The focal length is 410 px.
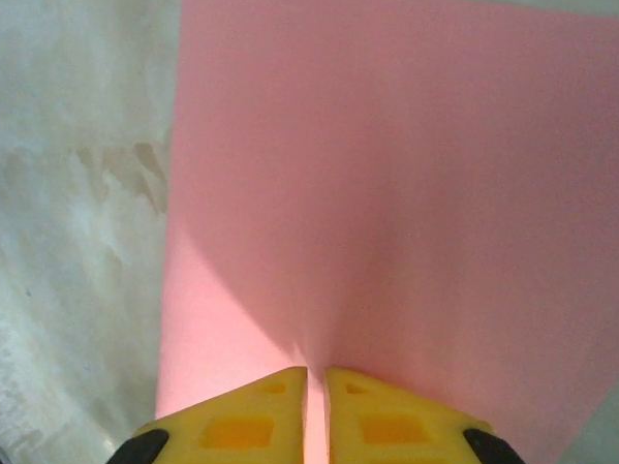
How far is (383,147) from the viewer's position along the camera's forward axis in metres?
0.073

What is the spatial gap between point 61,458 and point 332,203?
0.273 metres

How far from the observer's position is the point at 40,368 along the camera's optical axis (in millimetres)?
228

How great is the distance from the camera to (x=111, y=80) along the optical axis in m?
0.119

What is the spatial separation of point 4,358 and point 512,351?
31.9 cm

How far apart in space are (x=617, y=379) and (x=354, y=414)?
41 mm

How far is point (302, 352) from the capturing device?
0.324ft

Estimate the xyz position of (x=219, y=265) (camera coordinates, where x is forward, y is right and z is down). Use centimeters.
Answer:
(10.9, -2.4, 0.9)

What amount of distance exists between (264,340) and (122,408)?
0.108m

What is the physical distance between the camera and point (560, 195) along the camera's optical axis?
59mm

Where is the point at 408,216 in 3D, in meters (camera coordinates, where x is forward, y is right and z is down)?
(0.074, 0.018, -0.003)

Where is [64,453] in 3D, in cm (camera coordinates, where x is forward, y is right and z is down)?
(24.3, -14.7, 13.3)

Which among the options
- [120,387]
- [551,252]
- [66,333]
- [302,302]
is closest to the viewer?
[551,252]

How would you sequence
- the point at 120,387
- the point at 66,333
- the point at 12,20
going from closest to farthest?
the point at 12,20 → the point at 120,387 → the point at 66,333

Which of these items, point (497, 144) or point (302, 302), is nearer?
point (497, 144)

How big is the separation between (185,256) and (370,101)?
72mm

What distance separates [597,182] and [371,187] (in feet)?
0.116

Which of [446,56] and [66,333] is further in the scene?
[66,333]

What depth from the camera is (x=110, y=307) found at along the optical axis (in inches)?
6.16

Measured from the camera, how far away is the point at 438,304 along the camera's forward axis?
2.92 inches

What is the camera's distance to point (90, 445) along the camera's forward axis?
0.211 meters

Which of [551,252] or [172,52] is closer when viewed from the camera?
[551,252]

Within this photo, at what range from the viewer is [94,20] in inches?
4.58
